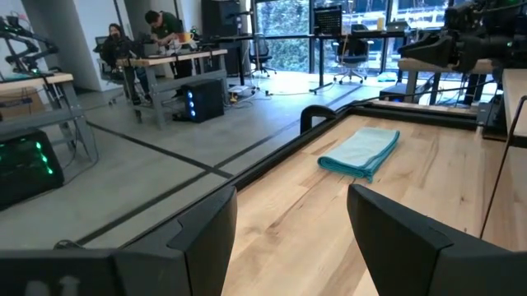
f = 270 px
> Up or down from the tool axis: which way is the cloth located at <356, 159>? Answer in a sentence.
It's down in the gripper's frame.
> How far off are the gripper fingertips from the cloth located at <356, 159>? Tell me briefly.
About 41.2 cm.
